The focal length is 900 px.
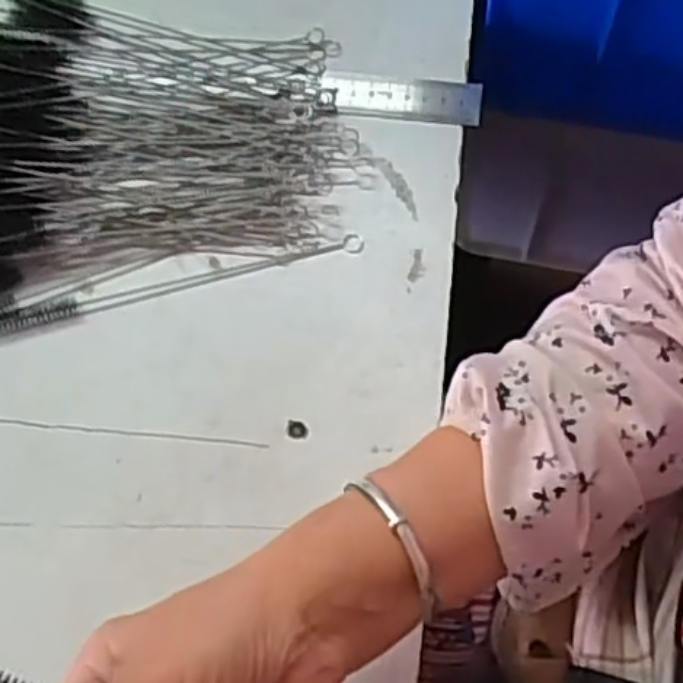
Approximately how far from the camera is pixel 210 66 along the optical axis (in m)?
0.49

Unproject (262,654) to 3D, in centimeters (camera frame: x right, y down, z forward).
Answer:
(-2.6, 10.4, 31.0)

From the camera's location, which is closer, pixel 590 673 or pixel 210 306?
pixel 590 673

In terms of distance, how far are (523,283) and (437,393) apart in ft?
1.22

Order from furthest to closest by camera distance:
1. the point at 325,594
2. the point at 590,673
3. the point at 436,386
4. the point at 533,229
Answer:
the point at 533,229 > the point at 436,386 > the point at 590,673 > the point at 325,594

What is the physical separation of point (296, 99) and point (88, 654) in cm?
29.0

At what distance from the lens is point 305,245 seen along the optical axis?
1.503 feet

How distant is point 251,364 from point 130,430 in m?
0.06

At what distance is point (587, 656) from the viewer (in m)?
0.39

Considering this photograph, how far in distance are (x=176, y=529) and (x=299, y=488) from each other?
0.06 metres

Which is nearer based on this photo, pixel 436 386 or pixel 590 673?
pixel 590 673

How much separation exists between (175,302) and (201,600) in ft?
0.57

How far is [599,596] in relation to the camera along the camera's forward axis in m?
0.40

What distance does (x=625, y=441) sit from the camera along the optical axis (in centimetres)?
34.2

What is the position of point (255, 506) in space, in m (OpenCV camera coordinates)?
(-0.039, 0.074, 0.417)

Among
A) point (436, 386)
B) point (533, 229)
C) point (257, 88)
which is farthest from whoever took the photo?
point (533, 229)

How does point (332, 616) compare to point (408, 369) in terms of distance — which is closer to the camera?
point (332, 616)

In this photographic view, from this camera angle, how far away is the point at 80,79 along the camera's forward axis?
481mm

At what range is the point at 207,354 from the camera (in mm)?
441

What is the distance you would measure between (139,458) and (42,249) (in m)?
0.12

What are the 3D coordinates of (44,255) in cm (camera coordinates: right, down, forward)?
(-14.9, -4.4, 45.3)

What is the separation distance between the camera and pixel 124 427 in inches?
17.06

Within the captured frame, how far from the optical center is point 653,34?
0.47m
